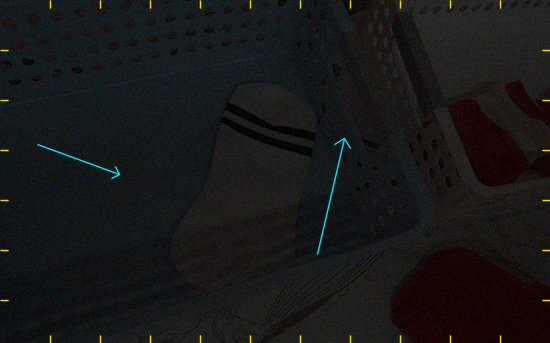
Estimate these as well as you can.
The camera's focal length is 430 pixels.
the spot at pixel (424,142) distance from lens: 33.7 centimetres
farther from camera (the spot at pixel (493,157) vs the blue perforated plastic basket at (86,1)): the spot at pixel (493,157)
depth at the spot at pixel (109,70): 35.4 centimetres
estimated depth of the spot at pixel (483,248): 35.8 centimetres
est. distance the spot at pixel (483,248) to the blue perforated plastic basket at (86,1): 34.9 centimetres
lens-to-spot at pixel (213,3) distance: 33.9 centimetres
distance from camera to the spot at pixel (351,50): 31.2 centimetres
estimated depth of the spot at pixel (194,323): 29.6 centimetres
